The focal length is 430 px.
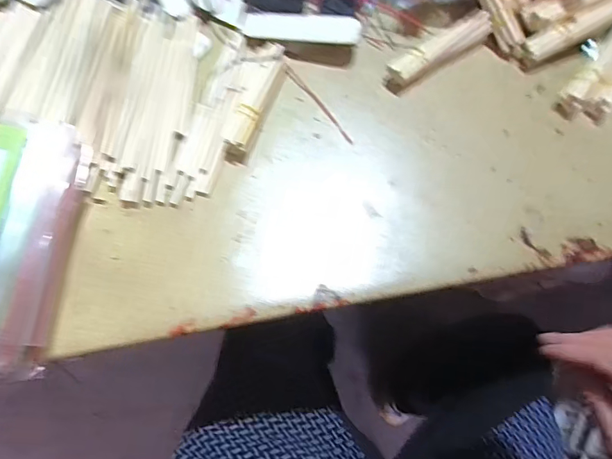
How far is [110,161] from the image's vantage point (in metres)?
0.357

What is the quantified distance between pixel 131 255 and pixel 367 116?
232 mm

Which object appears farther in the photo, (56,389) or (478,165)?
(56,389)

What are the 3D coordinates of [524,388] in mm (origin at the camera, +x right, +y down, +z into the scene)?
(252, 186, 484)

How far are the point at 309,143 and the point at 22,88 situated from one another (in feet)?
0.770

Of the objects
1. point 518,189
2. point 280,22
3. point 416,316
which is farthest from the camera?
point 416,316

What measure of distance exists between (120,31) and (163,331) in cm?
26.6

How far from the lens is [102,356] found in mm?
1010

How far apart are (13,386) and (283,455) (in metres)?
0.838

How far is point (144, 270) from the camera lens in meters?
0.333

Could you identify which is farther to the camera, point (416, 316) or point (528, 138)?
point (416, 316)

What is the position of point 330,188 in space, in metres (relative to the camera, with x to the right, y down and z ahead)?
(0.020, -0.033, 0.368)

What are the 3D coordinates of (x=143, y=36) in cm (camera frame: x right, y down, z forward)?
(-14.3, -16.7, 39.6)

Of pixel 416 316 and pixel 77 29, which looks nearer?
pixel 77 29

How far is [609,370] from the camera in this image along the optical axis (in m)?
0.251

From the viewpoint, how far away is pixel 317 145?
38.1 centimetres

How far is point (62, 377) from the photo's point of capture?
98.2 centimetres

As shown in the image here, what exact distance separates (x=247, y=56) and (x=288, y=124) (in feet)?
0.243

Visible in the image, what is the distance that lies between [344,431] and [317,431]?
0.031m

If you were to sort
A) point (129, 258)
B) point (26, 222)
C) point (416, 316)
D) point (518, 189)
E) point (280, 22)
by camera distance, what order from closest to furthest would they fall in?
point (26, 222) → point (129, 258) → point (518, 189) → point (280, 22) → point (416, 316)

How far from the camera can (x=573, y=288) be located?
0.831m

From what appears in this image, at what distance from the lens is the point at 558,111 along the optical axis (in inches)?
16.03

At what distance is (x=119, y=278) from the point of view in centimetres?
32.8
